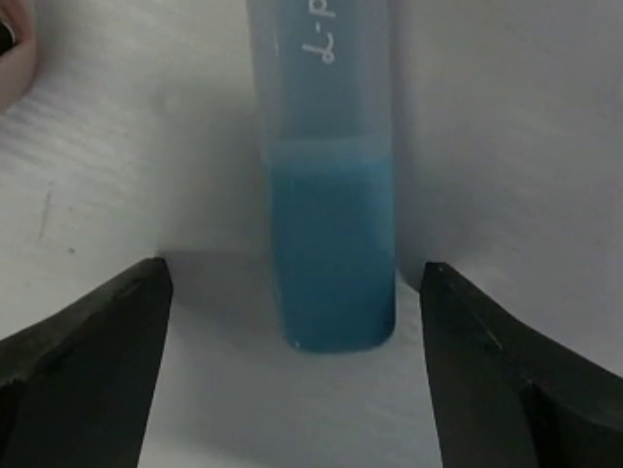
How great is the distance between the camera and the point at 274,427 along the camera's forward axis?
17.1 cm

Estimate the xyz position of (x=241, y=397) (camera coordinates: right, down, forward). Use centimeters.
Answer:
(-1.6, 3.8, 16.6)

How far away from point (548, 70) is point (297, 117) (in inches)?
1.94

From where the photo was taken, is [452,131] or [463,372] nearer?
[463,372]

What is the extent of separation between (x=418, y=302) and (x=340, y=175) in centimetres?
4.4

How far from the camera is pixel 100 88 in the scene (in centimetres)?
13.2

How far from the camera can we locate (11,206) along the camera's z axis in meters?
0.143

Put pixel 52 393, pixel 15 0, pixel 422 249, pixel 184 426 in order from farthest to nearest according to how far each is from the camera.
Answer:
pixel 184 426 > pixel 422 249 > pixel 15 0 > pixel 52 393

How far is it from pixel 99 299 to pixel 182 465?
0.075 metres

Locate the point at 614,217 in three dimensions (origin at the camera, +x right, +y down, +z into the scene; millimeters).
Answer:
(63, -4, 143)

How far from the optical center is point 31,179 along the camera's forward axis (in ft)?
0.462

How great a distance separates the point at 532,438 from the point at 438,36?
7.9cm

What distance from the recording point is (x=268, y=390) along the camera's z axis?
16.5cm

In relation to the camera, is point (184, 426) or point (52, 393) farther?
point (184, 426)

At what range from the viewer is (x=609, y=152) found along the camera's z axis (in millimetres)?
137

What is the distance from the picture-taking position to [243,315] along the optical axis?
0.156 meters

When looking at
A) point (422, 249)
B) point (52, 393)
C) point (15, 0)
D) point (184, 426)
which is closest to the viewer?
point (52, 393)

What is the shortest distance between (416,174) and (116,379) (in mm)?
68

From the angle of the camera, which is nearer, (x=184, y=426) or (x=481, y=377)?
(x=481, y=377)

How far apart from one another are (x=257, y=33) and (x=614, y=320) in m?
0.100

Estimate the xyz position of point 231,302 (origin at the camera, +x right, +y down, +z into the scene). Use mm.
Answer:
(-17, 15, 154)

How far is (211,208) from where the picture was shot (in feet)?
0.470

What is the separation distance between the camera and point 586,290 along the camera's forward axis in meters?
0.152
